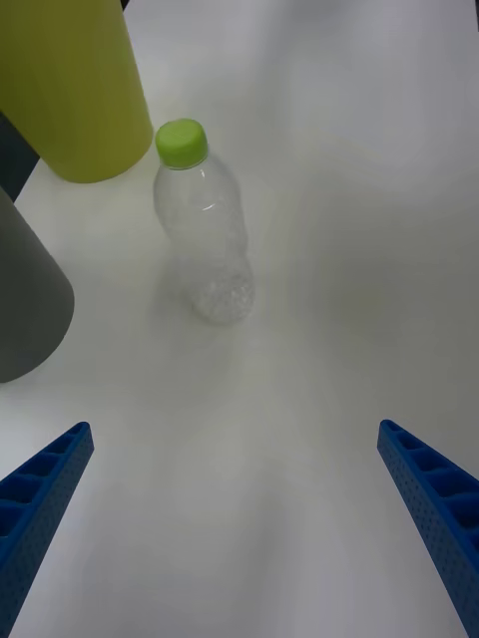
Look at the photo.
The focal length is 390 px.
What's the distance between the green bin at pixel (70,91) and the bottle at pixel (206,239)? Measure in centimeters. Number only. 27.4
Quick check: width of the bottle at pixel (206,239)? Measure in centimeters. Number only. 5.9
